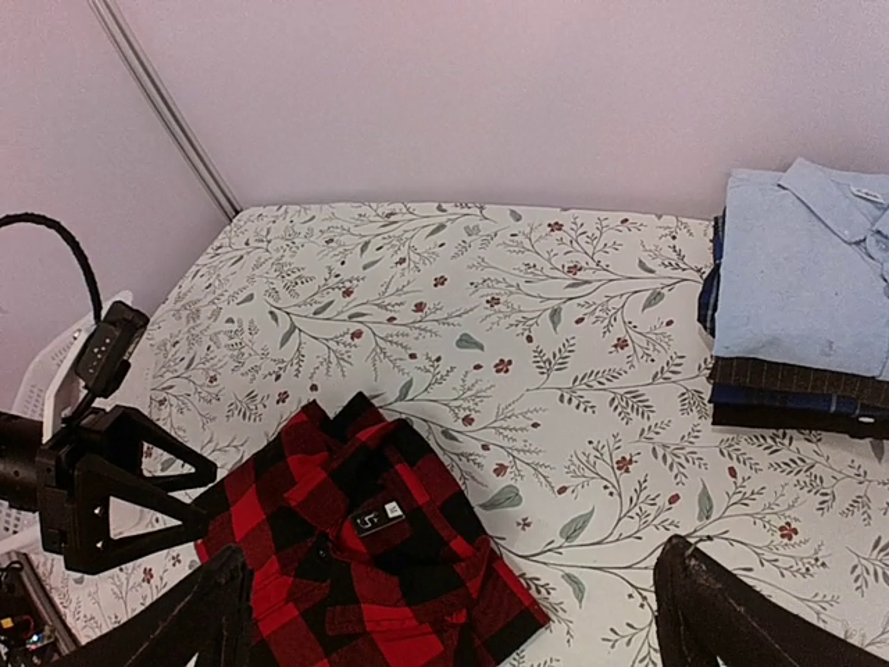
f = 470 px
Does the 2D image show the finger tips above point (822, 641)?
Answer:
Yes.
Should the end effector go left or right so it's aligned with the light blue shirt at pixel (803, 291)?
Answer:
Relative to my fingers, the light blue shirt at pixel (803, 291) is on my right.
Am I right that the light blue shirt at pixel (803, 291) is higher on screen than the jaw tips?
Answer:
Yes.
